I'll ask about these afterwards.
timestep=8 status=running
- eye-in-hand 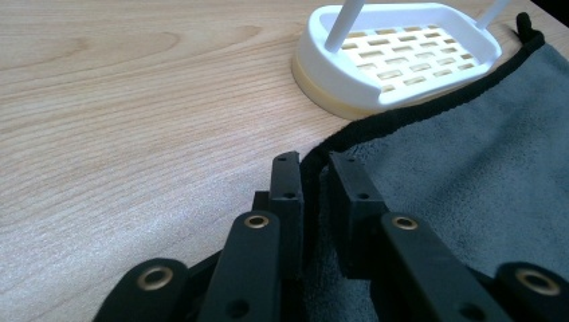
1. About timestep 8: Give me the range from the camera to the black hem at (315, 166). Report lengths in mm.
112
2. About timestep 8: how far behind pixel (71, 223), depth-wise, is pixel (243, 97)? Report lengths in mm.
51
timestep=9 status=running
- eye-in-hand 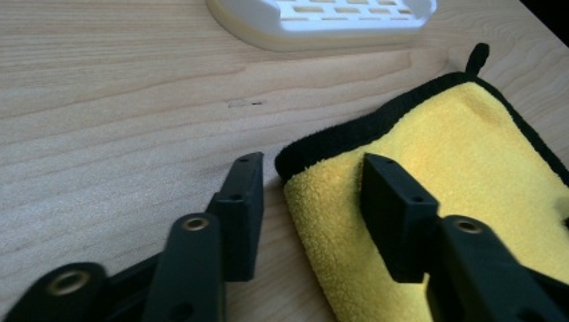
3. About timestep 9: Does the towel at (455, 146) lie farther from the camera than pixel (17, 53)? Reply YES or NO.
YES
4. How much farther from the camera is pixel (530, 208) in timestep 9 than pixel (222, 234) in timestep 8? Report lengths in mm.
54
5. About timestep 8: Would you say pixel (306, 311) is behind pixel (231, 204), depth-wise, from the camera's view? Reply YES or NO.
NO
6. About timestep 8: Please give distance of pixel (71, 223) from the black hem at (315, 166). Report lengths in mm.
84
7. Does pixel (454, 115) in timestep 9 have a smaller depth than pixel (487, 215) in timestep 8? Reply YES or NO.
NO
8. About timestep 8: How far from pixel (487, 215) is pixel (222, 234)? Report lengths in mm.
127
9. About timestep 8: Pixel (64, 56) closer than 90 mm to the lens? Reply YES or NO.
NO
